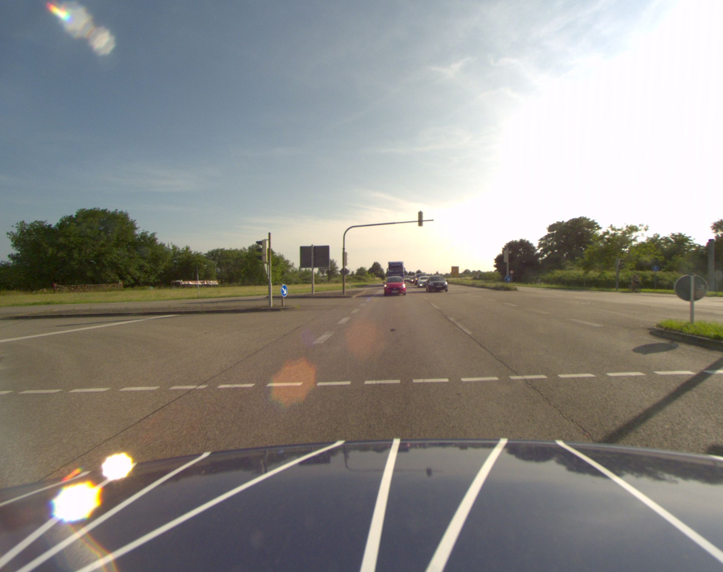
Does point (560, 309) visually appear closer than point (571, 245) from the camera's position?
Yes

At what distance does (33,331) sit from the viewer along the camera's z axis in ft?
43.2

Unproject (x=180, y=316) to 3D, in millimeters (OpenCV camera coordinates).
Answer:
(-8245, 1426, 15954)

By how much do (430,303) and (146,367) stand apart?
13536 mm

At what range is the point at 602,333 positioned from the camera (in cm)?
753

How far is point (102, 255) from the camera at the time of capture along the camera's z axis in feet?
198

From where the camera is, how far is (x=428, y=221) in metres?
23.8

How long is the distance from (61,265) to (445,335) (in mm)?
73608

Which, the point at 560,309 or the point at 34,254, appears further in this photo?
the point at 34,254

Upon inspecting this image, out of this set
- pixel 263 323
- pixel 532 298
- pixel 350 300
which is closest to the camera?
pixel 263 323

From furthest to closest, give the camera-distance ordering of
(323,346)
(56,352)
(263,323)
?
(263,323) > (56,352) > (323,346)

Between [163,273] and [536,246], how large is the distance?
89.6m

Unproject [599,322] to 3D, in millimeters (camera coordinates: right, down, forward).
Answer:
(7370, 1140, 8953)

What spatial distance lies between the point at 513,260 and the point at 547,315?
6863 centimetres

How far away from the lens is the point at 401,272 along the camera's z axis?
51079mm

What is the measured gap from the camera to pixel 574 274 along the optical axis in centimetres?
5036

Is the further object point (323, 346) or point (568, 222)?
point (568, 222)

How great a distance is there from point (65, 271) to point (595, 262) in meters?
84.0

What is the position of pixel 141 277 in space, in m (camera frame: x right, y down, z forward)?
(-41.30, -1.60, 66.12)

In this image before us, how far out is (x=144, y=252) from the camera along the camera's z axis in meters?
69.0

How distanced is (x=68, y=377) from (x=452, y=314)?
10.9 m

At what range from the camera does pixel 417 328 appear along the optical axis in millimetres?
9680

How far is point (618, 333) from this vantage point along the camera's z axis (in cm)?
733
